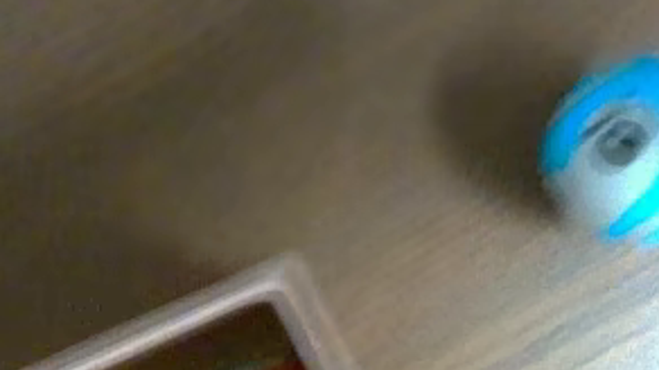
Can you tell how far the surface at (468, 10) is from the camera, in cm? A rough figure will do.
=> 27 centimeters
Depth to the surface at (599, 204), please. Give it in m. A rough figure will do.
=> 0.23 meters
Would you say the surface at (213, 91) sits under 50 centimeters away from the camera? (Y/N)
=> Y
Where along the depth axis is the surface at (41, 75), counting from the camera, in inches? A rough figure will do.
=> 10 inches
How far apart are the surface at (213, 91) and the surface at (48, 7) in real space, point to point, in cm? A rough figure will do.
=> 7 centimeters
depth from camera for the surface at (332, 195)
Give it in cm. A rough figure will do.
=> 26 centimeters
